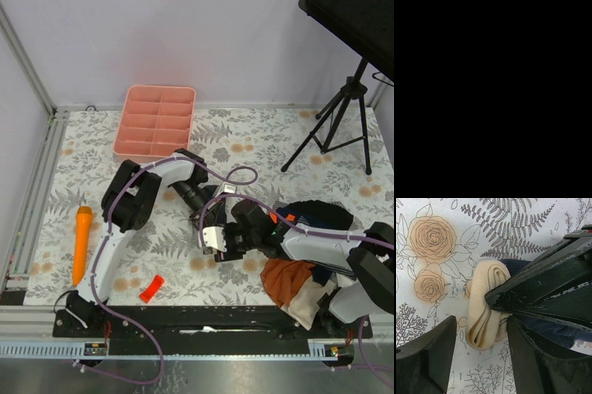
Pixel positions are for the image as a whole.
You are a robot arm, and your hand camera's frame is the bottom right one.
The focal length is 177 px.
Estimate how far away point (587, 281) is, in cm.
11.6
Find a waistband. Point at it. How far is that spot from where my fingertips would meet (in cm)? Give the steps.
Where the fingertips would meet: pixel (481, 319), depth ≈ 14.9 cm
Waistband: pixel (478, 296), depth ≈ 14.3 cm
Ahead = object depth - fingertip depth = 14.3 - 14.9 = -0.6 cm
Right of the fingertips ≈ -0.2 cm
Down from the fingertips ≈ -2.0 cm
Total distance = √(ahead² + right² + down²) = √((-0.6)² + (-0.2)² + (-2.0)²) = 2.1 cm
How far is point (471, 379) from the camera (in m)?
0.179
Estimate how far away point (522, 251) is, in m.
0.179
